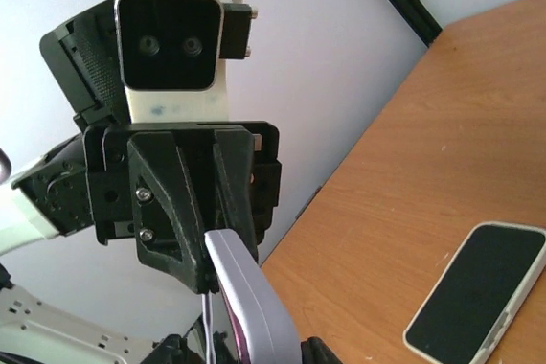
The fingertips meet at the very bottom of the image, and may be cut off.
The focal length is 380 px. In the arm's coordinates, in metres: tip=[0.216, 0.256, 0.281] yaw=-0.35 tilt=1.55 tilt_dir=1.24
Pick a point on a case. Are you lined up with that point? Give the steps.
Case: pixel (263, 319)
Where the gripper would land if lowered vertically: below the picture
Gap right in the picture ≈ 0.015 m
Gap up in the picture ≈ -0.006 m (measured in the arm's xy plane; from this camera angle, the point appears above the landing spot)
Picture right, in the arm's axes = (cos(yaw), sin(yaw)) = (cos(-0.35), sin(-0.35)) = (0.939, -0.343)
Picture up, in the arm's axes = (-sin(yaw), cos(yaw)) = (0.343, 0.939)
Move = gap right · picture right + gap up · picture up = 0.015 · (0.939, -0.343) + (-0.006) · (0.343, 0.939) = (0.012, -0.011) m
New position = tip + move = (0.216, 0.256) + (0.012, -0.011) = (0.228, 0.245) m
Length of the move = √(0.012² + (-0.011)²) = 0.016 m
Lined up (within 0.02 m)? 0.016 < 0.02, so yes
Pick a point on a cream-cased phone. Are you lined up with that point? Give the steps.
Cream-cased phone: pixel (474, 295)
Where the gripper would land if lowered vertically: below the picture
Gap right in the picture ≈ 0.032 m
Gap up in the picture ≈ 0.197 m
Picture right, in the arm's axes = (cos(yaw), sin(yaw)) = (cos(-0.35), sin(-0.35)) = (0.939, -0.343)
Picture up, in the arm's axes = (-sin(yaw), cos(yaw)) = (0.343, 0.939)
Move = gap right · picture right + gap up · picture up = 0.032 · (0.939, -0.343) + 0.197 · (0.343, 0.939) = (0.098, 0.174) m
New position = tip + move = (0.216, 0.256) + (0.098, 0.174) = (0.314, 0.430) m
Length of the move = √(0.098² + 0.174²) = 0.200 m
Lined up (within 0.02 m)? 0.200 ≥ 0.02, so no
